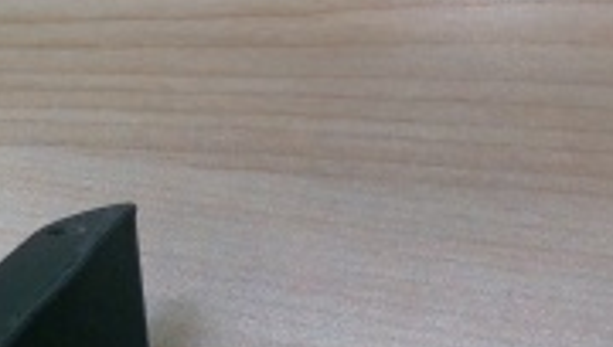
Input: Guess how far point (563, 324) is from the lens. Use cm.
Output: about 10.2 cm
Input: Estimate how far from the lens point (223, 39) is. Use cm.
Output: about 13.4 cm
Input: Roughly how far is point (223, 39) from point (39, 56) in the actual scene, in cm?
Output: about 3.2 cm
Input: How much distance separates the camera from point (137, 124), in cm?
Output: about 12.6 cm
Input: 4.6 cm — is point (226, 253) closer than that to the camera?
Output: no
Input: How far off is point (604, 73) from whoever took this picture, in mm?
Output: about 124 mm
